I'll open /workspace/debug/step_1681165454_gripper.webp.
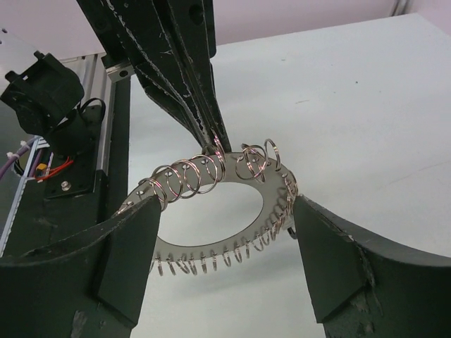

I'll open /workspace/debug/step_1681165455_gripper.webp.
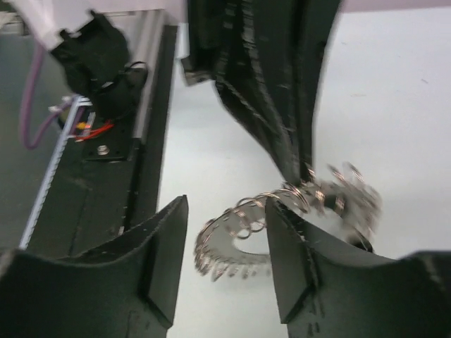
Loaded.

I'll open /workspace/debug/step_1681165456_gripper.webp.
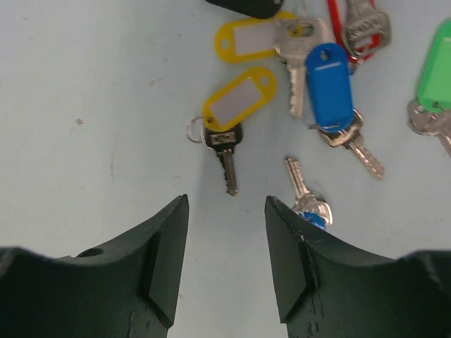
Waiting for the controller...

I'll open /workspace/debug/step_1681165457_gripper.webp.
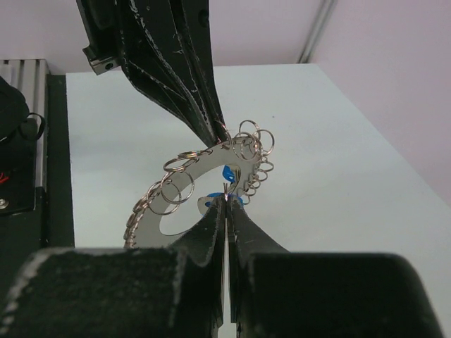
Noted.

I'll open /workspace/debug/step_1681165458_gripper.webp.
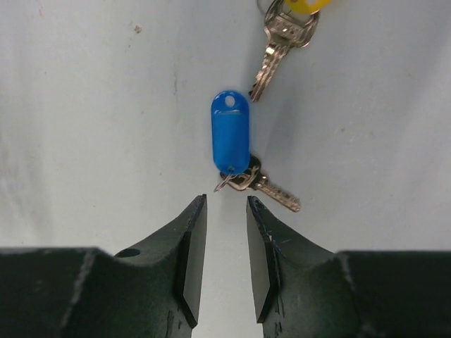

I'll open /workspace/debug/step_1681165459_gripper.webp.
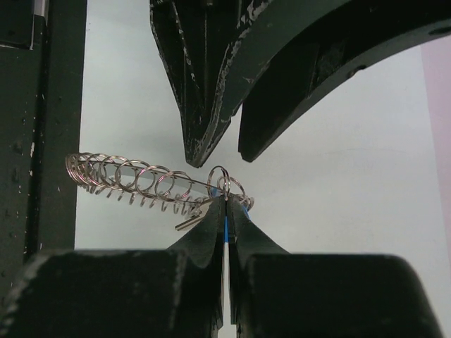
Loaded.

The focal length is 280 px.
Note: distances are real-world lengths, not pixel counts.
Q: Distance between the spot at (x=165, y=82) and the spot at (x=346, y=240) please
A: 37.1 cm
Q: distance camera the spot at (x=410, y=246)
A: 52.1 cm
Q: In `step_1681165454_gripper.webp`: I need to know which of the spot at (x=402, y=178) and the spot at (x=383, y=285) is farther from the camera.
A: The spot at (x=402, y=178)
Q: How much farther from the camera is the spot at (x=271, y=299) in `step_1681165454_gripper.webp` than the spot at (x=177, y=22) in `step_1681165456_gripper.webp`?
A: 14.4 cm
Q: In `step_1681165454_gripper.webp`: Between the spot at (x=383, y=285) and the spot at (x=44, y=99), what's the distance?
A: 40.0 cm
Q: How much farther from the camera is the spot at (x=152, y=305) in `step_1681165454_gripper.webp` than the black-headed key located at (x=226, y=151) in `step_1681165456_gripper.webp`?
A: 13.4 cm
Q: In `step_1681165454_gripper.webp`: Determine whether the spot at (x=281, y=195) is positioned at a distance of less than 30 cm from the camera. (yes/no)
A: Yes
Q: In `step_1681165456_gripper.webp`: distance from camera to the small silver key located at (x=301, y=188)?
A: 17.6 cm
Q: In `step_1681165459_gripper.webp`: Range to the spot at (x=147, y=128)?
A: 33.7 cm
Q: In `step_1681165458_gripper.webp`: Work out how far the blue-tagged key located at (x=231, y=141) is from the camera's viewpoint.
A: 15.6 cm
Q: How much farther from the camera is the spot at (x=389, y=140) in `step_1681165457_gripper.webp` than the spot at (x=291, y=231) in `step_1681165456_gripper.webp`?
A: 57.9 cm
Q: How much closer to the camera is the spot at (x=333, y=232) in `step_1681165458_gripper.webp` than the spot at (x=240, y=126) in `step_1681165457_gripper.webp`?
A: 41.7 cm
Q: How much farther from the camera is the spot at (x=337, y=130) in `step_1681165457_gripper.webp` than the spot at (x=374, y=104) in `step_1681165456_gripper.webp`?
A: 50.5 cm
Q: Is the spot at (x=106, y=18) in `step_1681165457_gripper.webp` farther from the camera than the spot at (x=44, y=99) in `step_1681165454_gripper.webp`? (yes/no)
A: No
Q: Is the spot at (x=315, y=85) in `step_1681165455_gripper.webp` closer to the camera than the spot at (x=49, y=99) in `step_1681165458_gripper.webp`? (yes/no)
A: Yes
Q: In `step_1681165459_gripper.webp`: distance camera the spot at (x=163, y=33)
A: 12.7 cm
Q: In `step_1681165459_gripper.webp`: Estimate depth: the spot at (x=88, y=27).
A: 32.2 cm
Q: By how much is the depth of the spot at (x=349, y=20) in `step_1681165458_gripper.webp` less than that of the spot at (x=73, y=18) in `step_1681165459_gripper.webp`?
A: 19.2 cm
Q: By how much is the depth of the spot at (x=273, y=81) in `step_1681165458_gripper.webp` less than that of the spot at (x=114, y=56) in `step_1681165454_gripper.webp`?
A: 3.6 cm
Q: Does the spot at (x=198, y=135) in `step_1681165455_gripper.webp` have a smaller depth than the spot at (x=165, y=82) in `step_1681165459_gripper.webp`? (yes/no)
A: No
